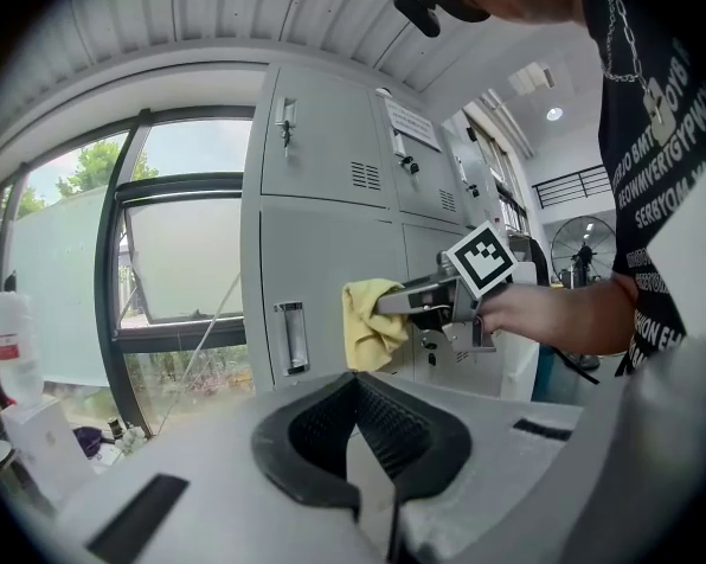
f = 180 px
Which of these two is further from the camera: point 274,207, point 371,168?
Point 371,168.
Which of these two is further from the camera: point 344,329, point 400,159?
Point 400,159.
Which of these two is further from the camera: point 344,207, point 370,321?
Point 344,207.
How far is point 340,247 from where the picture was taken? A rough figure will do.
12 in.
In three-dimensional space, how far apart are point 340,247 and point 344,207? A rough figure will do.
3 in.
